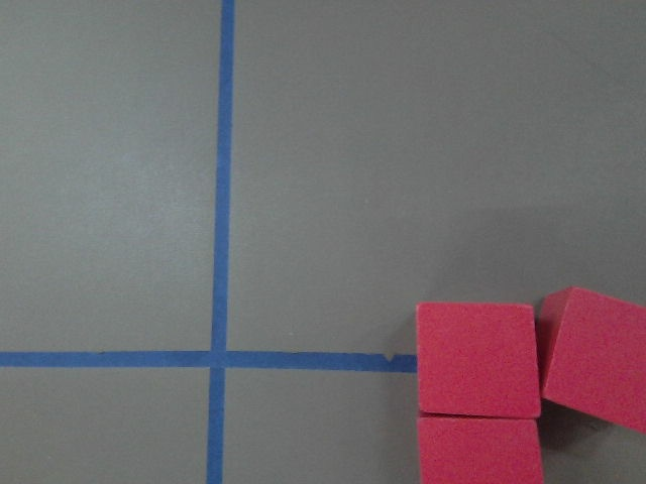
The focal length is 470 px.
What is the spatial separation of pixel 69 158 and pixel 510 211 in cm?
29.7

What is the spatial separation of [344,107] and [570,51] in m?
0.134

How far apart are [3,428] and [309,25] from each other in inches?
13.15

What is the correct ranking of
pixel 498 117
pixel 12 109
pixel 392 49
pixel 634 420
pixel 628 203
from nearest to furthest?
pixel 634 420 → pixel 628 203 → pixel 498 117 → pixel 392 49 → pixel 12 109

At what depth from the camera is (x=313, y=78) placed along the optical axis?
0.992 feet

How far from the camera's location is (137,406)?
0.950 feet

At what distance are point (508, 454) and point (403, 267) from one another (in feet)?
0.356

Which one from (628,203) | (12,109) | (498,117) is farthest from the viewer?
(12,109)

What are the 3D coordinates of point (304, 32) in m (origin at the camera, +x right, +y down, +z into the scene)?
(-0.012, -0.140, 0.310)

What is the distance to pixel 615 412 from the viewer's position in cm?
19.4

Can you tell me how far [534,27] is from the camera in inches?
10.90

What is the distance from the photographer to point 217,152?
308mm

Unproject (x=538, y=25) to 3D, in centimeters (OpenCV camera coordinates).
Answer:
(12.8, -13.0, 27.7)

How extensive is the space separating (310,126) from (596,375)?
20.5 cm

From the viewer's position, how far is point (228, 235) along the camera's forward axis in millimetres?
297

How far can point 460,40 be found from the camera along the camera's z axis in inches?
11.23

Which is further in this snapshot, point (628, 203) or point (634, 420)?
point (628, 203)

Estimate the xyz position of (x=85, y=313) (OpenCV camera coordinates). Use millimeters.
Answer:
(-157, 46, 309)

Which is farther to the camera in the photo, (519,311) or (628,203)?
(628,203)

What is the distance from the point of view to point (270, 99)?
307 millimetres

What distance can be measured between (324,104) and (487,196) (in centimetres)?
11.5

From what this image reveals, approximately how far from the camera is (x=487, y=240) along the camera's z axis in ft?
0.860

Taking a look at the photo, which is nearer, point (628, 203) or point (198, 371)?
point (628, 203)
